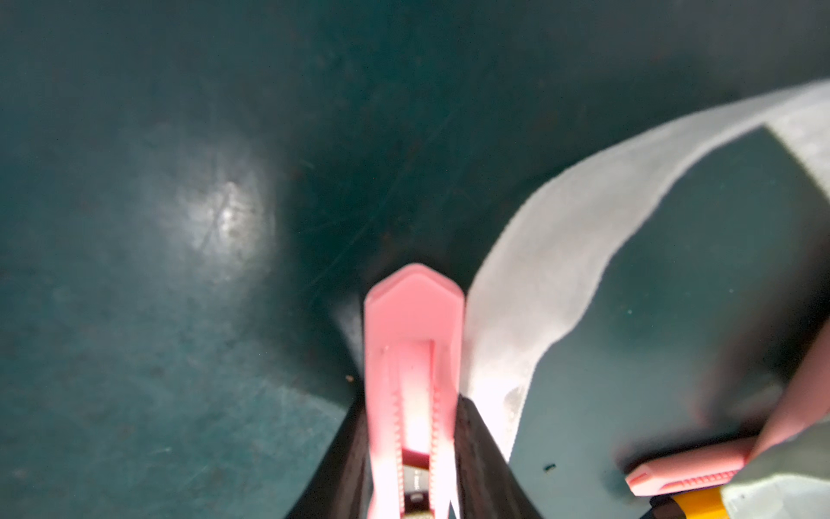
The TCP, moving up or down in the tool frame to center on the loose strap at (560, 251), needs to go 5.3 cm up.
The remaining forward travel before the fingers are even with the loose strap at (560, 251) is 0.7 cm.
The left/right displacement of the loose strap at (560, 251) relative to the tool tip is 4.0 cm to the right.
